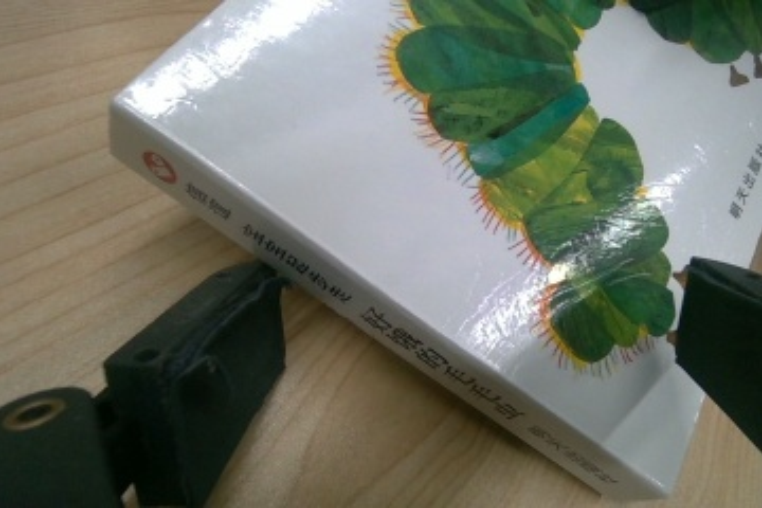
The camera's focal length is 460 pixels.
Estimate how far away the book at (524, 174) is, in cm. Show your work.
True size ~ 13.1 cm
Edge pixels: (183, 38), (747, 264)
Size in pixels = sqrt((747 - 183)**2 + (264 - 38)**2) = 608 px
Depth = focal length * true size / size in pixels = 460 * 13.1 / 608 = 9.9 cm
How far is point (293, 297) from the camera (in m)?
0.109
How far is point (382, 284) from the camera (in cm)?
7.9
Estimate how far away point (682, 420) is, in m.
0.096
